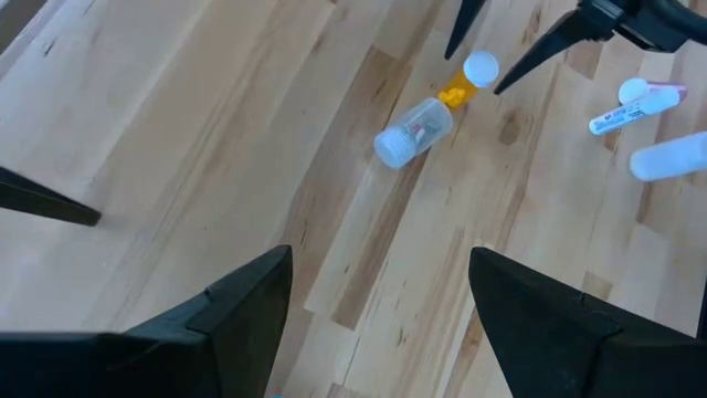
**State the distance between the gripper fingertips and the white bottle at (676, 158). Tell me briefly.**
Looks like 35.6 centimetres.

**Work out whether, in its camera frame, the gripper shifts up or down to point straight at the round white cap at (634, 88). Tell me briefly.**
In the picture, up.

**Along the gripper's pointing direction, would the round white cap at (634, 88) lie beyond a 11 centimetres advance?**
yes

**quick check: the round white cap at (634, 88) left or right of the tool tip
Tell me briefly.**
I'm going with right.

